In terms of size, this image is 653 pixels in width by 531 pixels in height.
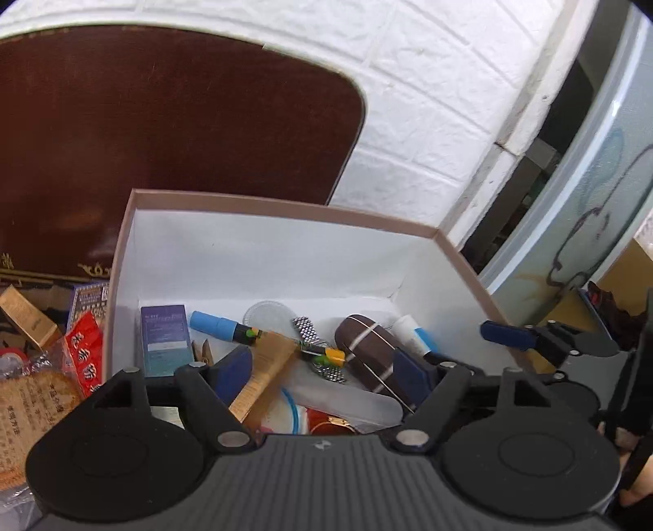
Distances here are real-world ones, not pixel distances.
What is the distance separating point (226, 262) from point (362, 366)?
149mm

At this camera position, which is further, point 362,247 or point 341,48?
point 362,247

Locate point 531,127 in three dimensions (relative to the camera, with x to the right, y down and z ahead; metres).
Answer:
(0.270, -0.193, 0.288)

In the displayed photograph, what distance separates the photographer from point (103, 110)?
0.145m

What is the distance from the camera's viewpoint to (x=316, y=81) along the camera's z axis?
18.2cm

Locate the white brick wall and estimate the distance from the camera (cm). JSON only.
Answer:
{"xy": [429, 102], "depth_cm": 26.4}

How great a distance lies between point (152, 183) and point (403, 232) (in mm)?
236

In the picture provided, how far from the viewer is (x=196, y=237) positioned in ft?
0.718

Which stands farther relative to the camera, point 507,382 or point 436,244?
point 436,244

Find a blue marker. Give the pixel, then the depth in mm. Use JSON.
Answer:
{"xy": [222, 324], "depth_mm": 248}

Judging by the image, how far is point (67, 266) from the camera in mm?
216

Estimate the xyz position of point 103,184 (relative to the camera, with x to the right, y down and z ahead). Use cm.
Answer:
(-17.1, -7.2, 18.3)

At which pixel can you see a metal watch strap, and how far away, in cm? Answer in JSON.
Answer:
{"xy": [306, 329], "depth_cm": 29.1}

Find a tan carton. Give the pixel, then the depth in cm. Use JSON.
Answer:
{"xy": [265, 367], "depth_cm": 20.7}

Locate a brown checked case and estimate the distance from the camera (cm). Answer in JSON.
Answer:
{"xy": [374, 347], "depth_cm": 27.0}

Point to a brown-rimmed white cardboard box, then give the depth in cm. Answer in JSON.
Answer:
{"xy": [285, 213], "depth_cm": 23.5}

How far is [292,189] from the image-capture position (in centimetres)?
24.1

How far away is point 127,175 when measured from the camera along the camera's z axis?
0.610 ft

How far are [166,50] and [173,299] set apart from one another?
206 millimetres

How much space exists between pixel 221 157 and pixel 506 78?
0.333 m

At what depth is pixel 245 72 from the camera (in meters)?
0.164

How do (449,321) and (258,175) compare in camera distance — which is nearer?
(258,175)

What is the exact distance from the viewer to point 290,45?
193 millimetres
